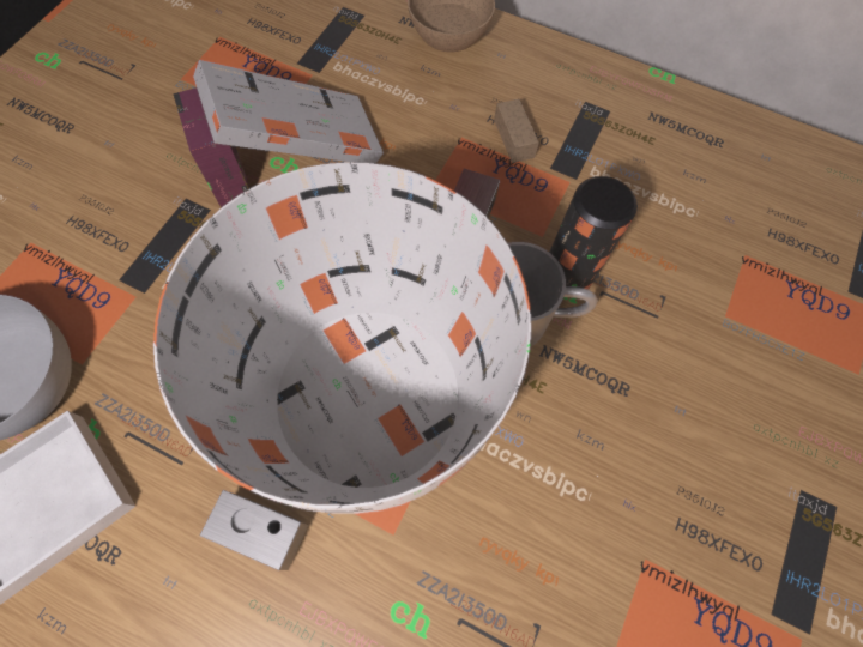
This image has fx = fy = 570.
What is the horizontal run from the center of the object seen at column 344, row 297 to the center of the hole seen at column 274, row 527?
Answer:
0.136 m
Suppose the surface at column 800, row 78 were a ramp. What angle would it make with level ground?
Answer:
90 deg
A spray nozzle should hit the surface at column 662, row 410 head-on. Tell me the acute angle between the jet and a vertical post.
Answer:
0 deg
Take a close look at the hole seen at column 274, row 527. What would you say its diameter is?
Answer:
0.011 m
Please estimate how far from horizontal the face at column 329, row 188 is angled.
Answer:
89 deg
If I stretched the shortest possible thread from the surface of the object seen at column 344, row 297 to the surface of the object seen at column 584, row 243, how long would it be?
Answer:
0.098 m
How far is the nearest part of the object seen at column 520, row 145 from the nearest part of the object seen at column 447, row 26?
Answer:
0.102 m
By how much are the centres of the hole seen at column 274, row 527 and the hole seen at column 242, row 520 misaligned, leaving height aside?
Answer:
0.026 m
